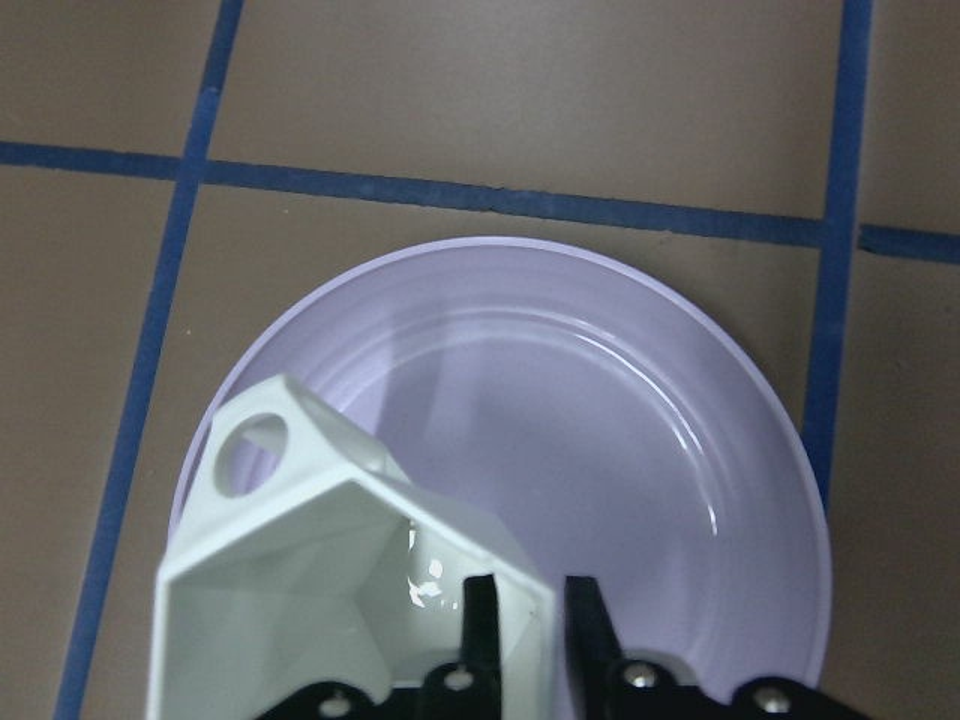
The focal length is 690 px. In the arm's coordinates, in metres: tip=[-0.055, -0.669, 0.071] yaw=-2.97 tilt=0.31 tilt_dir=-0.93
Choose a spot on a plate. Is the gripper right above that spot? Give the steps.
Plate: pixel (545, 386)
Going straight down, the gripper lands at: (537, 611)
Offset right in the picture ≈ -0.001 m
Offset up in the picture ≈ 0.060 m
Picture right, in the arm's axes = (cos(yaw), sin(yaw)) = (cos(-2.97), sin(-2.97)) = (-0.985, -0.171)
Picture up, in the arm's axes = (-sin(yaw), cos(yaw)) = (0.171, -0.985)
Move = offset right × picture right + offset up × picture up = -0.001 × (-0.985, -0.171) + 0.060 × (0.171, -0.985) = (0.011, -0.059) m
Target = tip + move = (-0.055, -0.669) + (0.011, -0.059) = (-0.044, -0.728) m
Length of the move = √(0.011² + (-0.059)²) = 0.060 m
Lined up (within 0.02 m)? 0.060 ≥ 0.02, so no
